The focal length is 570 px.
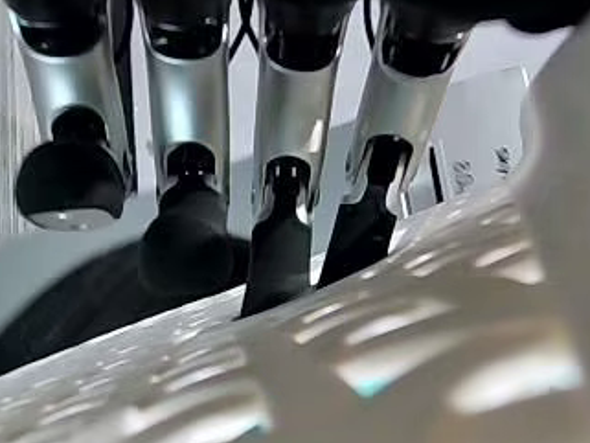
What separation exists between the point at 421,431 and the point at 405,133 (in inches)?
3.75

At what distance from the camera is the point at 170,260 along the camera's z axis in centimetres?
15.2

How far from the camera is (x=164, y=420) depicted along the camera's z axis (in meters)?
0.105

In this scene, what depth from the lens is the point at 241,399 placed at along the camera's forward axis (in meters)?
0.105

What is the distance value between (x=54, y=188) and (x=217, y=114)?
0.164 feet

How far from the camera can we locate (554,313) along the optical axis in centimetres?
11.7

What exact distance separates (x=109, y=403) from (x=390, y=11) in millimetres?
109

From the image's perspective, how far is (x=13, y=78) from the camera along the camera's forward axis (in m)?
1.034

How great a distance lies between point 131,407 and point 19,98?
1.056m

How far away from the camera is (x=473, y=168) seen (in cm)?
46.3

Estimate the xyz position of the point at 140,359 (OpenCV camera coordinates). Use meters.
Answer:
(-0.042, 0.038, 0.150)

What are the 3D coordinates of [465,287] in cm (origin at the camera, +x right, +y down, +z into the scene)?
(4.0, 1.6, 13.7)

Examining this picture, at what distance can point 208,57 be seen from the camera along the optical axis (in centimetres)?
14.8

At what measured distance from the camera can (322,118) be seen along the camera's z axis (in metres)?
0.158

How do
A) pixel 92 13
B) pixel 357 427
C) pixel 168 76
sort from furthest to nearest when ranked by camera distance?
pixel 168 76
pixel 92 13
pixel 357 427

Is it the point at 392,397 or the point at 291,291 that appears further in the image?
the point at 291,291

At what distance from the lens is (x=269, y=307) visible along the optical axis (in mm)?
155

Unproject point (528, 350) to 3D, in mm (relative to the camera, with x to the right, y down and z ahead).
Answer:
(44, 24, 108)

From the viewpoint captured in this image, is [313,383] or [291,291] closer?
[313,383]

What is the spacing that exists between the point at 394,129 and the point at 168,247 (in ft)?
0.226

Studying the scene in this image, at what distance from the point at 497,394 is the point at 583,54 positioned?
68 millimetres

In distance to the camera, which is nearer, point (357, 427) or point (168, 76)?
point (357, 427)

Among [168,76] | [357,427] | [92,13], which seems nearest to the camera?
[357,427]
